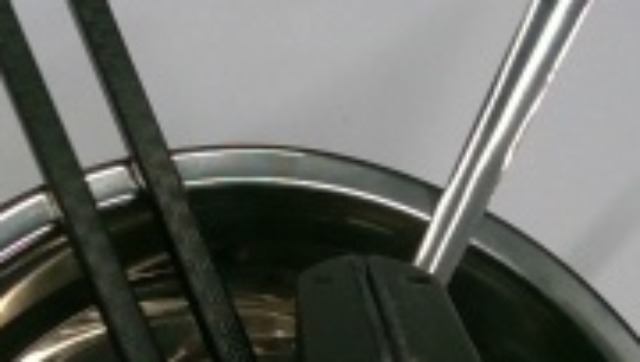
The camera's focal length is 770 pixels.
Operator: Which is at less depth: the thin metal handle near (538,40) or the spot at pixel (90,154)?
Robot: the thin metal handle near (538,40)
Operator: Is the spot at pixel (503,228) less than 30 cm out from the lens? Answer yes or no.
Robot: yes
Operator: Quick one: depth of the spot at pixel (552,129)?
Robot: 22.5 cm
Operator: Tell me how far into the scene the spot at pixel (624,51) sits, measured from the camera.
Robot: 25.1 cm
